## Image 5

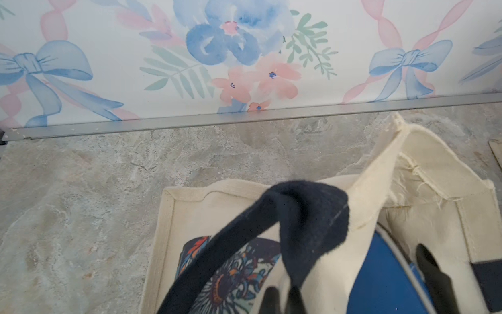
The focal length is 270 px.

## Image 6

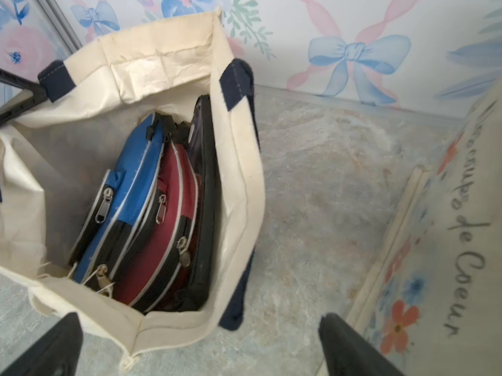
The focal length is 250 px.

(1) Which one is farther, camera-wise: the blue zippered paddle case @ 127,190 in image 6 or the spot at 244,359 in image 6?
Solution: The spot at 244,359 in image 6
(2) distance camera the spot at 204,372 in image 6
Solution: 31.6 centimeters
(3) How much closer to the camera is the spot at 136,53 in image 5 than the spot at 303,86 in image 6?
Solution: 10.0 centimeters
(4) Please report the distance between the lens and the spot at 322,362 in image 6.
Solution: 32.2 centimeters
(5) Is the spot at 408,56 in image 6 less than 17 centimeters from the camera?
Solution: No
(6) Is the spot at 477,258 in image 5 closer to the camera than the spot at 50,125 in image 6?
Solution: Yes
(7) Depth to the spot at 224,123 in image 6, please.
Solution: 21.2 centimeters
